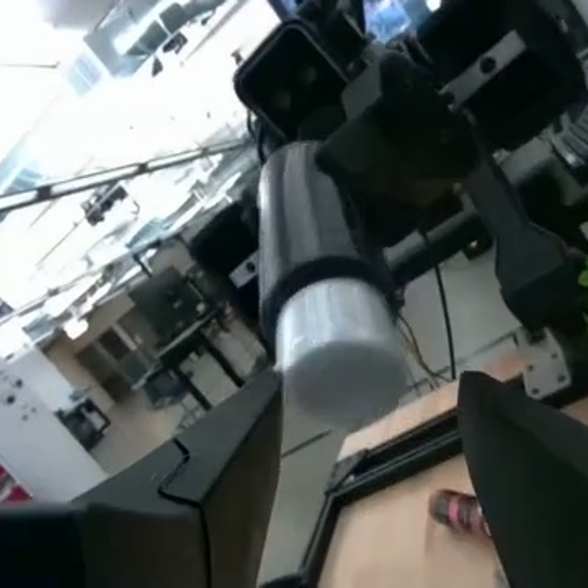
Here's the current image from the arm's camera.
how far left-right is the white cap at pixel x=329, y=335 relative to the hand left by 9 millimetres
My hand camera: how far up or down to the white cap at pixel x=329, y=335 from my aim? up by 14 millimetres
